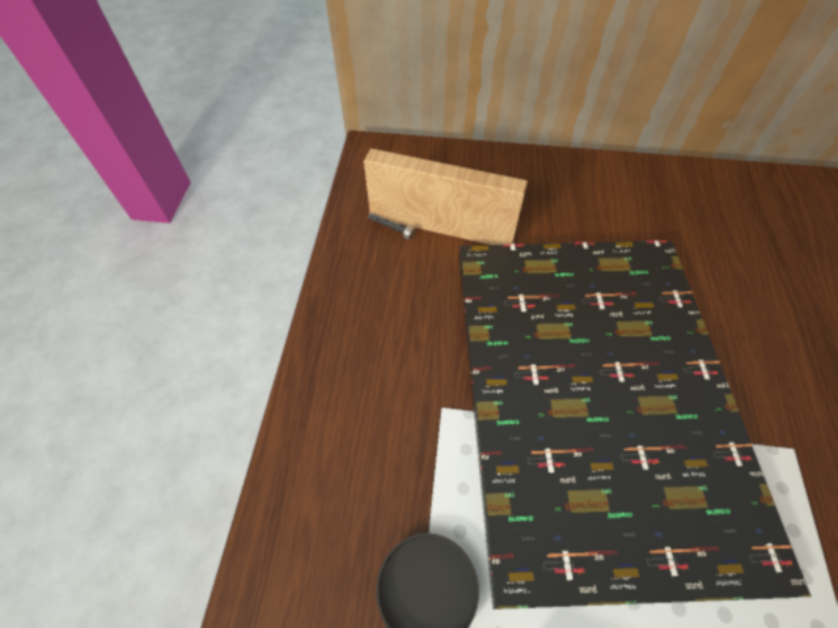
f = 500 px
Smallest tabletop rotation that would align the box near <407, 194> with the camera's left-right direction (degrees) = 17
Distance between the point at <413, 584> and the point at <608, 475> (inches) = 5
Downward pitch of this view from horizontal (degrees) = 58
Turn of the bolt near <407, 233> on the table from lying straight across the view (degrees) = 29
